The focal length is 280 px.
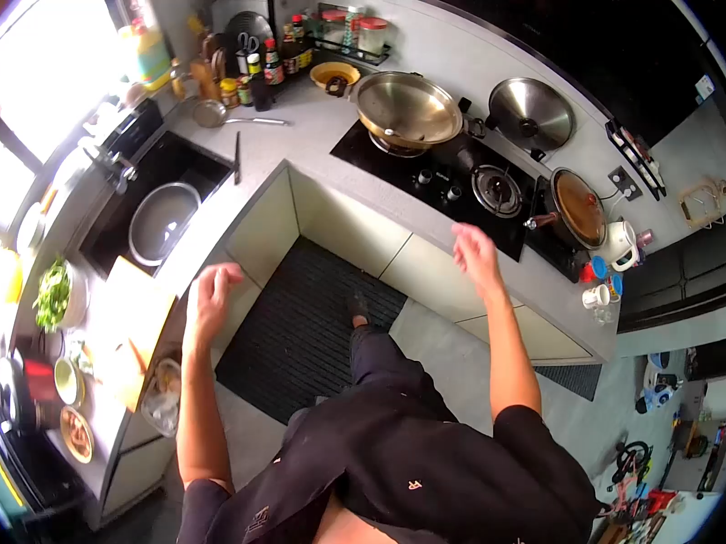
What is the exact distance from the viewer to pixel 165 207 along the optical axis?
88.9 cm

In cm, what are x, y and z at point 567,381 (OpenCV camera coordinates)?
(162.7, 85.1, 164.3)

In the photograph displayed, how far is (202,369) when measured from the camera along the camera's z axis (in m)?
0.34

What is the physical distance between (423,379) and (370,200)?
0.53 metres

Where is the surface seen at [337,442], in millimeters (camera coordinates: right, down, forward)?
(-31, 219, 309)

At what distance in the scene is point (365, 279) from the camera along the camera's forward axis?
1519mm

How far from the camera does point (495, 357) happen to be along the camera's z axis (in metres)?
0.44

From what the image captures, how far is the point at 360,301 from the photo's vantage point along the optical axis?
4.809 ft

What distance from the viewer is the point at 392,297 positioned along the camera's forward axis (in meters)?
1.54

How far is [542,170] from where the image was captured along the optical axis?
3.130 feet

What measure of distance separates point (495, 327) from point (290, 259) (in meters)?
1.23

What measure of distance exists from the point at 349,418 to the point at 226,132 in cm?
99.6

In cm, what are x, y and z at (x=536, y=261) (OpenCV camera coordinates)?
(61.4, -3.9, 85.0)

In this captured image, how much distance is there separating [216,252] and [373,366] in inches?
22.38

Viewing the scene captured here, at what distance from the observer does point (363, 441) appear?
292mm

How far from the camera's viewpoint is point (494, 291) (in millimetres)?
446
